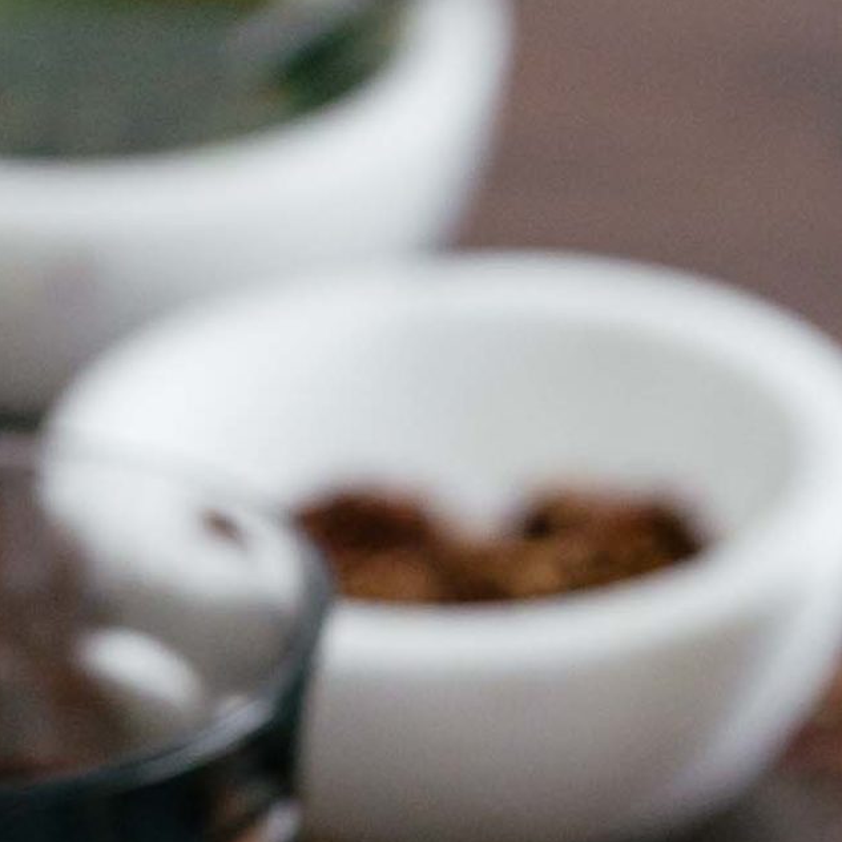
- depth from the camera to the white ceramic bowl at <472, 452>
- Estimated at 784 mm.
